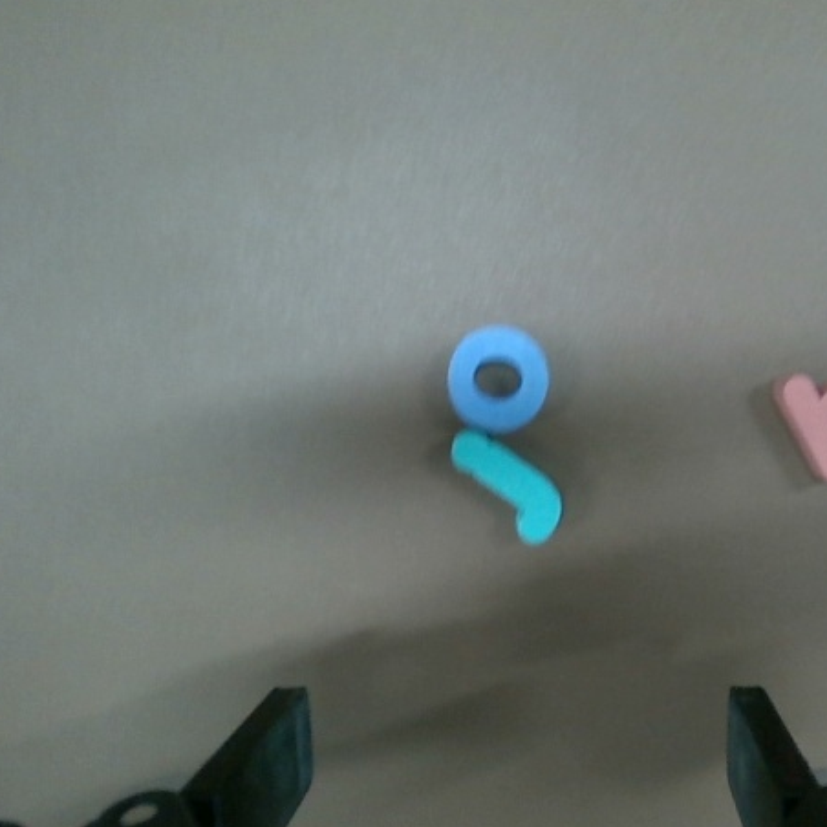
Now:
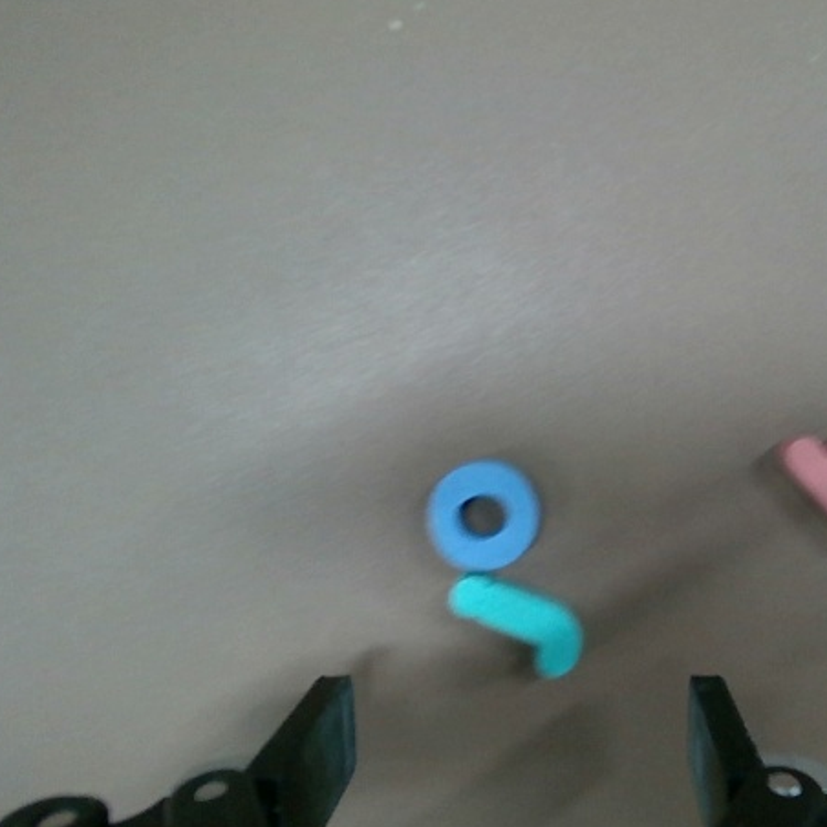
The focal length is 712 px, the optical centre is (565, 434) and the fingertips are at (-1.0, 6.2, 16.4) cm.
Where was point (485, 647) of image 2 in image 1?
[471, 502]
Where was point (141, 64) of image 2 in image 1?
out of view
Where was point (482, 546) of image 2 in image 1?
[491, 406]
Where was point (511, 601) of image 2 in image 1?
[505, 461]
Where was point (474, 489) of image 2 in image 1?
[496, 352]
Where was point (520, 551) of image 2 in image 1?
[524, 422]
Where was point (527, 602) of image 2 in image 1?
[519, 467]
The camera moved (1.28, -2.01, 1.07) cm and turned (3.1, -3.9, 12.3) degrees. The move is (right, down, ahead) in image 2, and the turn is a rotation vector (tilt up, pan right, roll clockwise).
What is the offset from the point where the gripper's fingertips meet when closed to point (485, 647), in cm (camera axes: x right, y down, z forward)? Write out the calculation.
Same point in image 1: (471, 502)
Lens distortion: small
With the camera's turn undone = (471, 502) rotated by (-3.1, 3.9, -12.3) degrees = (540, 554)
Parallax in y = 554 - 647 = -93 px
Pixels from centre = 554 - 434 = 120 px
Depth = (focal length * move down - pixels from centre * move ahead) / parallax = (712 * (-2.01) - 120 * 1.07) / (-93) = (-1431.12 - 128.4) / (-93) = -1559.52 / (-93) = 16.8 cm
Right of the camera = (x - centre x) * depth / focal length = (485 - 565) * 16.8 / 712 = -1.9 cm
Down from the camera = (y - centre y) * depth / focal length = (647 - 434) * 16.8 / 712 = 5.0 cm
Offset = (right, down, depth) - fingertips = (-1.9, 5.0, 16.8) - (-1.0, 6.2, 16.4) = (-0.9, -1.2, 0.4) cm
Between the fingers? maybe
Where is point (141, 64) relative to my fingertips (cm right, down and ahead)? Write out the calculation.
Same point in image 1: out of view, so can't triangulate
Depth: about 15.7 cm
Right of the camera: about -9.5 cm
Down from the camera: about -8.3 cm
Offset = (right, down, depth) - fingertips = (-9.5, -8.3, 15.7) - (-1.0, 6.2, 16.4) = (-8.5, -14.5, -0.7) cm
Between the fingers? no
